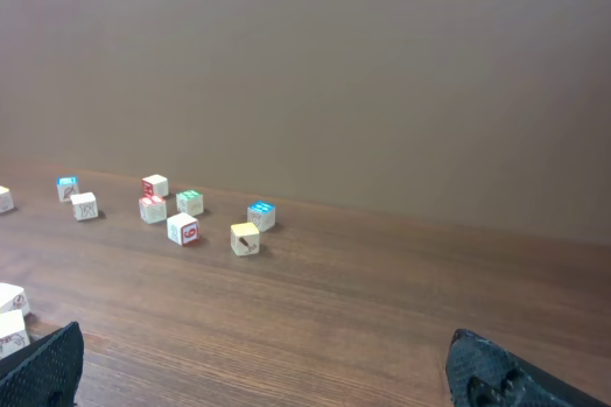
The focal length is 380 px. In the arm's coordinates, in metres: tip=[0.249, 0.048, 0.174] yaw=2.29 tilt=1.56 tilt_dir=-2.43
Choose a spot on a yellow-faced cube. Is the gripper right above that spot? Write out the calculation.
Yellow-faced cube: pixel (244, 232)
Going straight down, the gripper lands: below the image
Offset right in the image ≈ -0.020 m
Offset up in the image ≈ 0.347 m
Image right, in the arm's axes = (cos(yaw), sin(yaw)) = (cos(2.29), sin(2.29)) = (-0.659, 0.752)
Image up, in the arm's axes = (-sin(yaw), cos(yaw)) = (-0.752, -0.659)
Move = offset right · image right + offset up · image up = -0.020 · (-0.659, 0.752) + 0.347 · (-0.752, -0.659) = (-0.248, -0.244) m
Target = tip + move = (0.249, 0.048) + (-0.248, -0.244) = (0.001, -0.196) m
Length of the move = √((-0.248)² + (-0.244)²) = 0.348 m
Lined up (within 0.02 m)? 0.348 ≥ 0.02, so no
